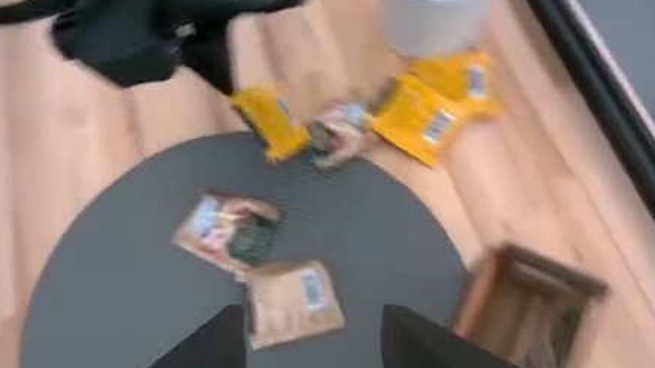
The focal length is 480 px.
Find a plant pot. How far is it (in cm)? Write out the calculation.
Pixel: (436, 9)
Endpoints: (384, 14), (487, 14)
Span in the image = 487 - 384 = 103 px
Physical span ≈ 8.6 cm
Depth = focal length · physical span / span in the image = 480 · 8.6 / 103 = 40.1 cm
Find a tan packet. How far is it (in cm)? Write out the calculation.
Pixel: (298, 312)
Endpoints: (253, 309), (332, 289)
Span in the image = √((332 - 253)² + (309 - 289)²) = 81 px
Physical span ≈ 6.4 cm
Depth = focal length · physical span / span in the image = 480 · 6.4 / 81 = 37.9 cm
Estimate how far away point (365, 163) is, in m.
0.419
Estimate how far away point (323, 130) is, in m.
0.432
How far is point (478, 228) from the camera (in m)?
0.387
